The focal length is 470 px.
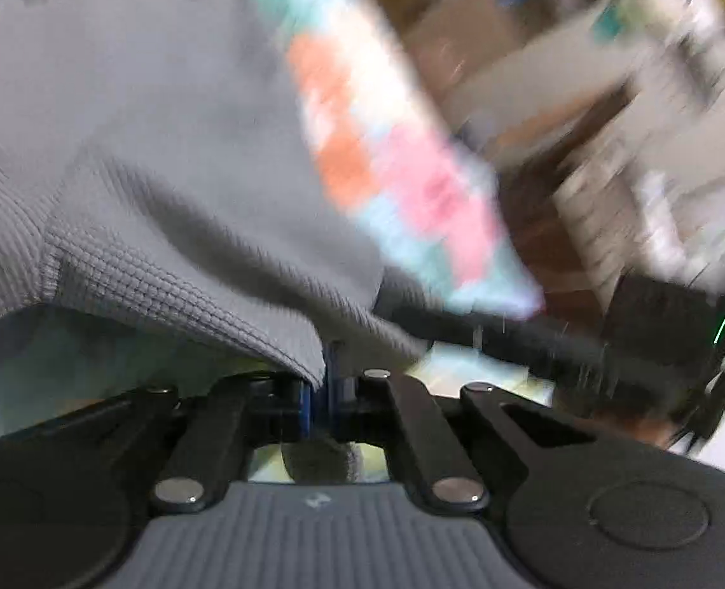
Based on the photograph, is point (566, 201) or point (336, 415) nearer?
point (336, 415)

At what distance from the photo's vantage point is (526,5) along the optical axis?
7.419 ft

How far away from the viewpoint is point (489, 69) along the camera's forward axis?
2468 mm

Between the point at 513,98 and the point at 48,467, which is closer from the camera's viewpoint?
the point at 48,467

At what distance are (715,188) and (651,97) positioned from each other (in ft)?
2.291

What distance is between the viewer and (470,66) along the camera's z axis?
2500mm

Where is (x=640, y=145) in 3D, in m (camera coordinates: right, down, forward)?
(1.629, -0.812, 2.318)

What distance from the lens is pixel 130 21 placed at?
192 millimetres

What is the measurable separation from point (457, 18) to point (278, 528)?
2948 millimetres

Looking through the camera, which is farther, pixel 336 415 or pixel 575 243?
pixel 575 243

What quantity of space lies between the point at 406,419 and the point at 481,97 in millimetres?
2812

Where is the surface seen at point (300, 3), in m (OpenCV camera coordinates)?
(-0.049, -0.252, 0.356)

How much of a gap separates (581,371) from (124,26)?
0.888 feet

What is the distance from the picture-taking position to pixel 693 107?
2107 millimetres

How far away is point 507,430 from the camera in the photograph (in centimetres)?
8.4

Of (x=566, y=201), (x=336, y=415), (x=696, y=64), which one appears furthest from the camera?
(x=696, y=64)

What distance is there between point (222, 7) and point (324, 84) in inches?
4.27

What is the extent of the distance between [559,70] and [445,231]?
8.160 feet

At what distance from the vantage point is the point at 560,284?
1.692 metres

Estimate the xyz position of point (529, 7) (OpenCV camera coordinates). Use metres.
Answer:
(1.007, -1.615, 2.258)

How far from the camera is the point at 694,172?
2276 millimetres

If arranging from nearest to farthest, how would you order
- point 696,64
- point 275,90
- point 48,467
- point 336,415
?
point 48,467 < point 336,415 < point 275,90 < point 696,64

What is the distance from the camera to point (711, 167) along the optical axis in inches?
87.69
